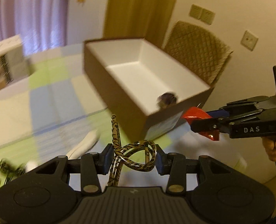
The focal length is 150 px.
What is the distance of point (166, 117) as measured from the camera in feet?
0.935

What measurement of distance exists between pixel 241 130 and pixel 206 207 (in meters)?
0.145

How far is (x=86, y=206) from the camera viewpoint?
0.153ft

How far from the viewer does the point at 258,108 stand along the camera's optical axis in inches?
6.18

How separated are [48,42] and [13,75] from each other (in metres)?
1.127

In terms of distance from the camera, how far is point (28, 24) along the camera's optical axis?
2.876ft

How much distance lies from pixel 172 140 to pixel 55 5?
1485mm

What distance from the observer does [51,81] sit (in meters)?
0.411

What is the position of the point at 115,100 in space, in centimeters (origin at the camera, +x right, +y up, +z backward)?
(-4.9, 2.7, -31.7)

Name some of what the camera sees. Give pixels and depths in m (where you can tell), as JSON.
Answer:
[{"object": "coiled leopard-print cord", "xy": [134, 155]}, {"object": "checked desk", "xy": [45, 96], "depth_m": 0.359}]

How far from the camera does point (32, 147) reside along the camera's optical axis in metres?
0.254

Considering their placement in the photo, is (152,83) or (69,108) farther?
(152,83)

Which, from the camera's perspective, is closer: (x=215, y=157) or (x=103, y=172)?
(x=103, y=172)

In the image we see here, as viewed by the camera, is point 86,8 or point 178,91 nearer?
point 178,91

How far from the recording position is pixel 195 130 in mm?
210

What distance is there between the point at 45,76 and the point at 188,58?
786mm

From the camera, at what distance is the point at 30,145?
0.838 ft

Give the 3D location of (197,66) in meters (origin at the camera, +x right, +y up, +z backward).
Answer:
(0.359, 0.277, -0.802)
